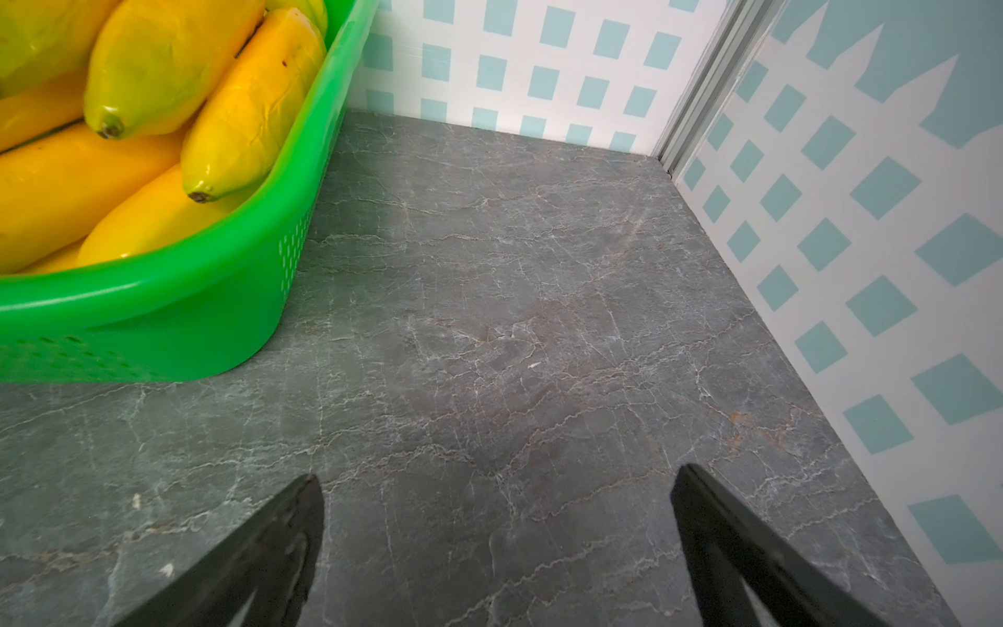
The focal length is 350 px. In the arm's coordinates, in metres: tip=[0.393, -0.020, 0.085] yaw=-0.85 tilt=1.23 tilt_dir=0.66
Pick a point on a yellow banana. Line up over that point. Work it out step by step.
Yellow banana: pixel (168, 44)
Spot straight below the gripper: (463, 562)
Gap right in the picture ≈ -0.140 m
Gap up in the picture ≈ 0.131 m
Picture right, in the arm's axes = (cos(yaw), sin(yaw)) = (cos(-0.85), sin(-0.85)) = (0.660, -0.751)
Picture up, in the arm's axes = (-sin(yaw), cos(yaw)) = (0.751, 0.660)
Move = gap right × picture right + gap up × picture up = -0.140 × (0.660, -0.751) + 0.131 × (0.751, 0.660) = (0.006, 0.192) m
New position = tip + move = (0.393, -0.020) + (0.006, 0.192) = (0.399, 0.172) m
Distance to move = √(0.006² + 0.192²) = 0.192 m
Lined up already (within 0.02 m)? 0.192 ≥ 0.02, so no
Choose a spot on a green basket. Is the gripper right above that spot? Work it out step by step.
Green basket: pixel (183, 290)
Spot straight below the gripper: (463, 562)
Gap right in the picture ≈ -0.095 m
Gap up in the picture ≈ 0.041 m
Picture right, in the arm's axes = (cos(yaw), sin(yaw)) = (cos(-0.85), sin(-0.85)) = (0.660, -0.751)
Picture up, in the arm's axes = (-sin(yaw), cos(yaw)) = (0.751, 0.660)
Move = gap right × picture right + gap up × picture up = -0.095 × (0.660, -0.751) + 0.041 × (0.751, 0.660) = (-0.032, 0.098) m
New position = tip + move = (0.393, -0.020) + (-0.032, 0.098) = (0.361, 0.078) m
Distance to move = √((-0.032)² + 0.098²) = 0.103 m
Lined up (within 0.02 m)? 0.103 ≥ 0.02, so no
